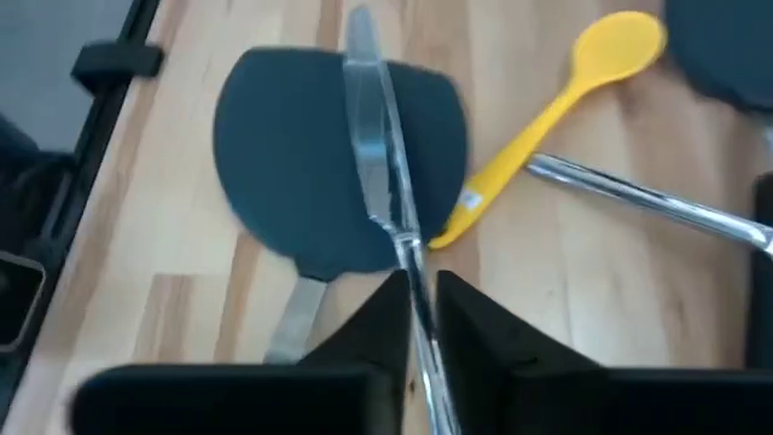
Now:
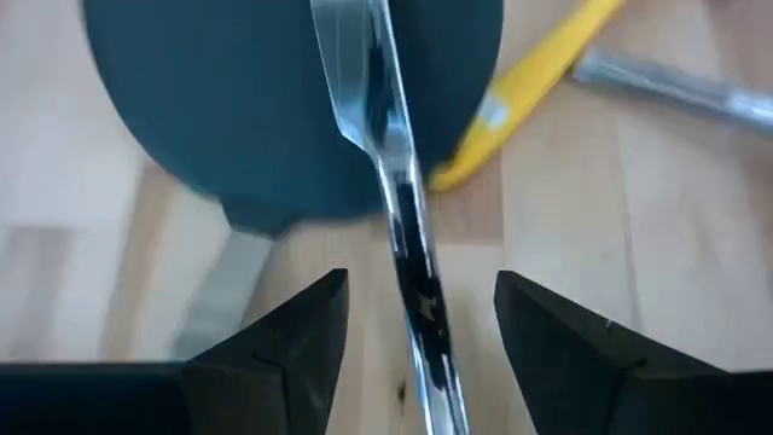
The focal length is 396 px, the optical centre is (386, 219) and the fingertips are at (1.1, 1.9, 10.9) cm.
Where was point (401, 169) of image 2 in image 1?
[410, 242]
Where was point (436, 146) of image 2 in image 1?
[432, 225]
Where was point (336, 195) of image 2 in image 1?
[369, 255]
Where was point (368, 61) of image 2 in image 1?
[390, 181]
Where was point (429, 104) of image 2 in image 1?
[426, 199]
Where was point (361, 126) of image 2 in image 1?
[385, 218]
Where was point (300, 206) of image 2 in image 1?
[346, 262]
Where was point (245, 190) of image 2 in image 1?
[311, 252]
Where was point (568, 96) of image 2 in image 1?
[525, 182]
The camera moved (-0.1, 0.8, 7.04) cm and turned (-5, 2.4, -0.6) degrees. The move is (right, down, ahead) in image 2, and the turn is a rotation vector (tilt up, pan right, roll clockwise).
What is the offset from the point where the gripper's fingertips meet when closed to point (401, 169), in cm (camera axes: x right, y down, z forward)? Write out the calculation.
Match in image 1: (410, 242)
Lens distortion: small
Without the rotation = (410, 242) rotated by (5, -2.4, 0.6) degrees = (393, 208)
Shift in y = 208 - 169 = 39 px
Pixels from centre = 208 - 219 = -11 px
Depth = (focal length * move down - pixels from centre * move ahead) / shift = (396 * 0.8 - (-11) * 7.04) / 39 = (316.8 - (-77.44)) / 39 = 394.24 / 39 = 10.1 cm
Right of the camera = (x - centre x) * depth / focal length = (401 - 386) * 10.1 / 396 = 0.4 cm
Down from the camera = (y - centre y) * depth / focal length = (169 - 219) * 10.1 / 396 = -1.3 cm
Offset = (right, down, depth) - fingertips = (0.4, -1.3, 10.1) - (1.1, 1.9, 10.9) = (-0.7, -3.2, -0.8) cm
Between the fingers? no
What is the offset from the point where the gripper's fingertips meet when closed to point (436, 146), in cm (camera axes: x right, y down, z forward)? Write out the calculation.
Match in image 1: (432, 225)
Lens distortion: small
Without the rotation = (432, 225) rotated by (5, -2.4, 0.6) degrees = (415, 191)
Shift in y = 191 - 146 = 45 px
Pixels from centre = 191 - 219 = -28 px
Depth = (focal length * move down - pixels from centre * move ahead) / shift = (396 * 0.8 - (-28) * 7.04) / 45 = (316.8 - (-197.12)) / 45 = 513.92 / 45 = 11.4 cm
Right of the camera = (x - centre x) * depth / focal length = (436 - 386) * 11.4 / 396 = 1.4 cm
Down from the camera = (y - centre y) * depth / focal length = (146 - 219) * 11.4 / 396 = -2.1 cm
Offset = (right, down, depth) - fingertips = (1.4, -2.1, 11.4) - (1.1, 1.9, 10.9) = (0.3, -4.0, 0.5) cm
Between the fingers? no
